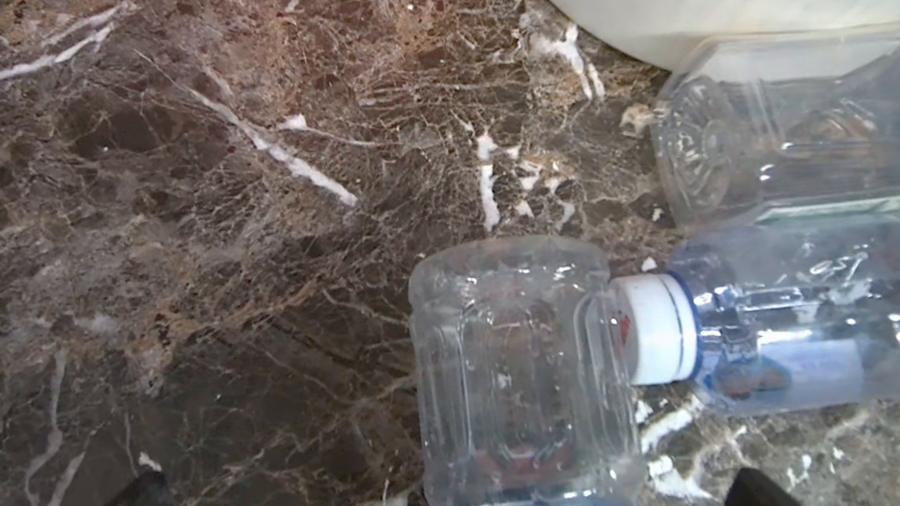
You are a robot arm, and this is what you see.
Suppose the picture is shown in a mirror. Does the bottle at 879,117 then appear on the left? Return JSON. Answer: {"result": "yes"}
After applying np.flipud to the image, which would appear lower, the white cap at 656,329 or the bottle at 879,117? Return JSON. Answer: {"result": "the bottle"}
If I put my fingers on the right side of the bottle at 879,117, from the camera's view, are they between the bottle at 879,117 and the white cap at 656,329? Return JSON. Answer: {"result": "no"}
